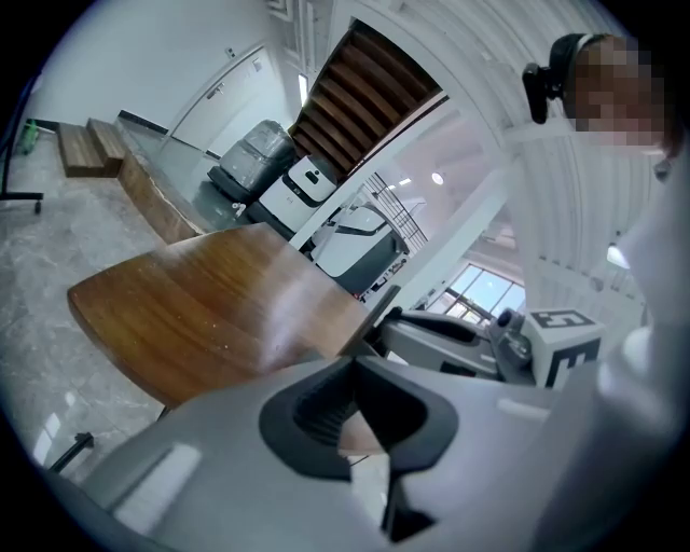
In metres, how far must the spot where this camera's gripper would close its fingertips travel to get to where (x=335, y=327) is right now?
0.261

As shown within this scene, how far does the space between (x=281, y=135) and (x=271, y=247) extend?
1.929 metres

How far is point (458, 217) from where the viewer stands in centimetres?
122.9

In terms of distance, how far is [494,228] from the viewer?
15.647ft

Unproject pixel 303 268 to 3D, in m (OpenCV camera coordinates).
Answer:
(-0.138, -0.021, 0.501)

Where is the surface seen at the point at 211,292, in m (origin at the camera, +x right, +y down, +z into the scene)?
(-0.166, 0.021, 0.165)

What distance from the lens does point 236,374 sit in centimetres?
12.0

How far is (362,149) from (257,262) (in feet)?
8.188

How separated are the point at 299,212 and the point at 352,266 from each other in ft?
2.798

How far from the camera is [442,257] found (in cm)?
116.9

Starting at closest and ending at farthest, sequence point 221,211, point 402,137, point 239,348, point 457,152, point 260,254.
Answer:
point 239,348
point 260,254
point 402,137
point 221,211
point 457,152

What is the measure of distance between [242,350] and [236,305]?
0.215 ft

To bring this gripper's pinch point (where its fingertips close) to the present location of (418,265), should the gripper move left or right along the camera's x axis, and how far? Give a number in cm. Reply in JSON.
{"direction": "right", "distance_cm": 56.2}

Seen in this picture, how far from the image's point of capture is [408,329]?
12.8cm

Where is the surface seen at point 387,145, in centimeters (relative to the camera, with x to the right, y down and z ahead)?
(31.2, -101.5, 104.2)

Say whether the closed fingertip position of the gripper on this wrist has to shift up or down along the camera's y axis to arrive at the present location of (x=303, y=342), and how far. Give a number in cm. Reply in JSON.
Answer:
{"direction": "down", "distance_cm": 4.9}

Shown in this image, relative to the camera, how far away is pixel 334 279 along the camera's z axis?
1.504 meters

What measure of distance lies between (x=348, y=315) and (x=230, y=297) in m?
0.360

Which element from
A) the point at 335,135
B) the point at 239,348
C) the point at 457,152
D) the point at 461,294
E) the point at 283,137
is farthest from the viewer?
the point at 461,294

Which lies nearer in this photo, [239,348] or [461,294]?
[239,348]

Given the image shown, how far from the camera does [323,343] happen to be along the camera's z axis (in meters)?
0.275

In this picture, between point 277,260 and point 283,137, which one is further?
point 283,137

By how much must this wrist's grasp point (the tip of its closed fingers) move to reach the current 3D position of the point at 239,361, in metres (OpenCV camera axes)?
(-0.114, 0.032, 0.023)

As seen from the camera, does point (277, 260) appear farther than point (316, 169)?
No

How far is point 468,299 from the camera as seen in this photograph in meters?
5.975

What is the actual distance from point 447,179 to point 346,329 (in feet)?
24.068

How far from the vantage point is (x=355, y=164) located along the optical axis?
2202mm
